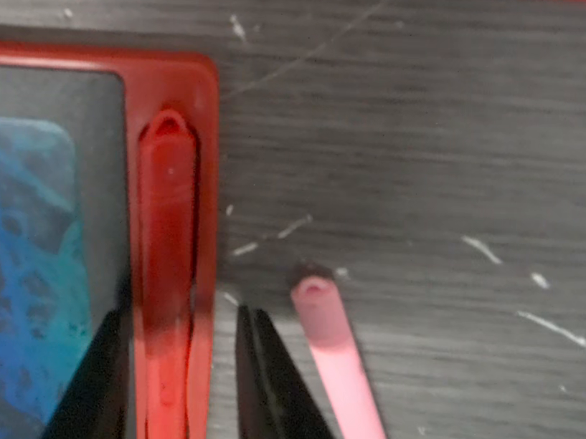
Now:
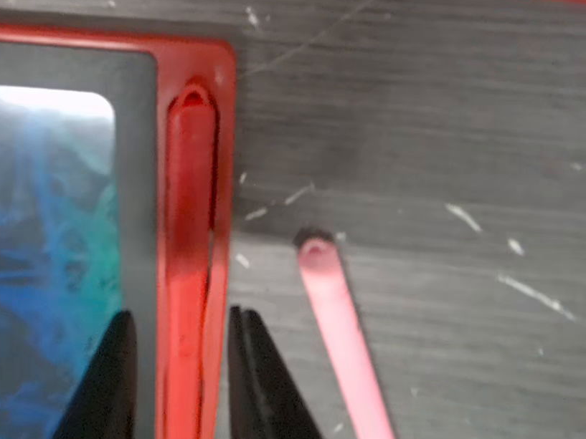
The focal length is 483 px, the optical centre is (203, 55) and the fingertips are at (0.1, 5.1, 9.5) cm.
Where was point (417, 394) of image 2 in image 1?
[425, 433]
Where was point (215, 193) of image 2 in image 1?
[197, 231]
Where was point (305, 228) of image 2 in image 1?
[301, 264]
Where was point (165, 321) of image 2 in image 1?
[144, 370]
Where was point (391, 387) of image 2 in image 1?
[396, 427]
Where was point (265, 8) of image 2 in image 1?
[253, 16]
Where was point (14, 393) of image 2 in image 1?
out of view
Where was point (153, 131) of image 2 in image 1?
[123, 163]
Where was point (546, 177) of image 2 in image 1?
[578, 205]
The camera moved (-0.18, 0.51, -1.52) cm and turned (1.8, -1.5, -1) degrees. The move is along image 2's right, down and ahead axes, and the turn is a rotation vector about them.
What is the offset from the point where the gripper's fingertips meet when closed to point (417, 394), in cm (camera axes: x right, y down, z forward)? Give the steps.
Match in image 1: (425, 433)
Lens distortion: small
Without the rotation = (425, 433) rotated by (-1.8, 1.5, 1) degrees = (439, 467)
Disparity in y = 467 − 394 = 73 px
Pixels from centre = 467 − 55 = 412 px
Depth = (focal length × move down − pixels from centre × move ahead) ÷ disparity = (483 × 0.51 − 412 × (-1.52)) ÷ 73 = (246.33 − (-626.24)) ÷ 73 = 872.57 ÷ 73 = 12.0 cm
Right of the camera ≈ 5.3 cm
Down from the camera ≈ 7.9 cm
Offset = (right, down, depth) − fingertips = (5.3, 7.9, 12.0) − (0.1, 5.1, 9.5) = (5.2, 2.8, 2.5) cm
Is that point where the fingertips would close? no
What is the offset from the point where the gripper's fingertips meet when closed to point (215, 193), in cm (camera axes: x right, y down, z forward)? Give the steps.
Match in image 1: (197, 231)
Lens distortion: small
Without the rotation = (197, 231) rotated by (-1.8, 1.5, 1) degrees = (206, 248)
Disparity in y = 248 − 193 = 55 px
Pixels from centre = 248 − 55 = 193 px
Depth = (focal length × move down − pixels from centre × move ahead) ÷ disparity = (483 × 0.51 − 193 × (-1.52)) ÷ 55 = (246.33 − (-293.36)) ÷ 55 = 539.69 ÷ 55 = 9.8 cm
Right of the camera ≈ 0.3 cm
Down from the camera ≈ 2.6 cm
Offset = (right, down, depth) − fingertips = (0.3, 2.6, 9.8) − (0.1, 5.1, 9.5) = (0.2, -2.5, 0.3) cm
Is that point where the fingertips would close? no
